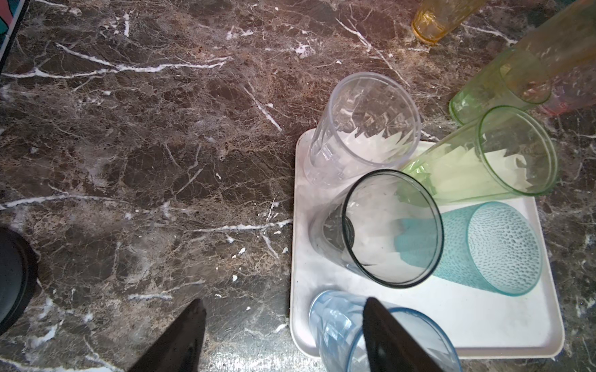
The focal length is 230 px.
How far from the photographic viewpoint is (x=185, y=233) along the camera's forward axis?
0.277 metres

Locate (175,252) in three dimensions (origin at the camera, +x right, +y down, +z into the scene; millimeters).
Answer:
(-150, 76, 269)

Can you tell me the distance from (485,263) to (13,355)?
46.7 cm

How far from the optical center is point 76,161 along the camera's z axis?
26.6 cm

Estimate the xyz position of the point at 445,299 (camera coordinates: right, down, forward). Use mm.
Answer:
(197, 143, 327)

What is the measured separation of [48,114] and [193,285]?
0.278 m

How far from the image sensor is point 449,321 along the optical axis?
32.2 cm

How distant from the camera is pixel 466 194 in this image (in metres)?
0.250

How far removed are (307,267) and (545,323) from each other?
1.149 ft

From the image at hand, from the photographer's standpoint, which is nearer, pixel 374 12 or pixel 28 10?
pixel 28 10

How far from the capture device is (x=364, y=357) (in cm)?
15.4

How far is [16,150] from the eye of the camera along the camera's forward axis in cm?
25.3

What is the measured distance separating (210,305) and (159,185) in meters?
0.152

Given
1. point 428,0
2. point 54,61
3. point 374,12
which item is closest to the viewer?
point 54,61

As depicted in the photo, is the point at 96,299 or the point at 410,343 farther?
the point at 96,299

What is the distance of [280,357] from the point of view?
0.891 feet

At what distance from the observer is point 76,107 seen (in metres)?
0.279

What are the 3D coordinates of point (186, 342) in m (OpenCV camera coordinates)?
(-0.038, 0.050, 0.076)

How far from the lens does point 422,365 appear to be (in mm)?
65

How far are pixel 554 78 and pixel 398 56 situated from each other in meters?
0.201

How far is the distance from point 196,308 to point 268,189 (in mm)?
228

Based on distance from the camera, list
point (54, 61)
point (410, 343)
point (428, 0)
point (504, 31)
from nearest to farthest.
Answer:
point (410, 343)
point (54, 61)
point (428, 0)
point (504, 31)

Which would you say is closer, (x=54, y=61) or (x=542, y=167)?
(x=542, y=167)
